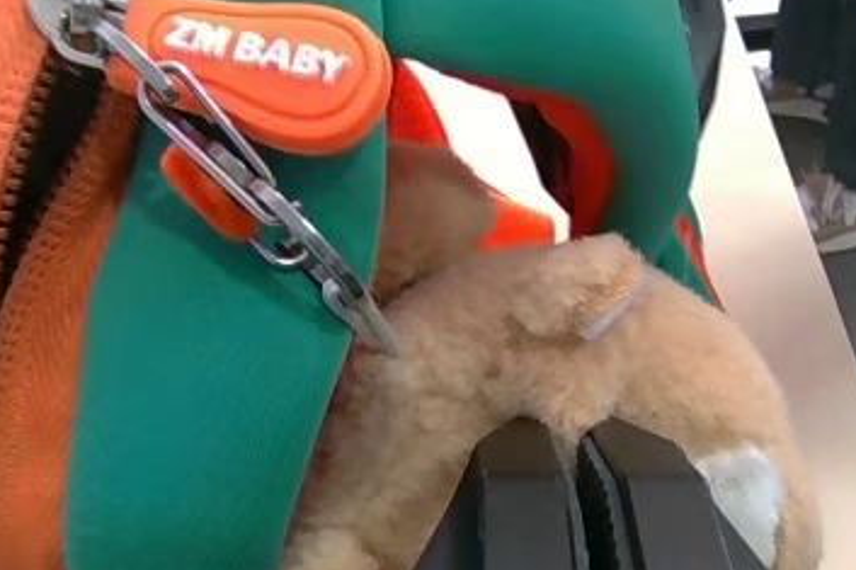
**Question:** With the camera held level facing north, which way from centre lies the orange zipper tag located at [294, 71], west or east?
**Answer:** West

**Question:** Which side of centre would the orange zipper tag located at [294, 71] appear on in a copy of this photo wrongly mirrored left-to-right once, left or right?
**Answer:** Right

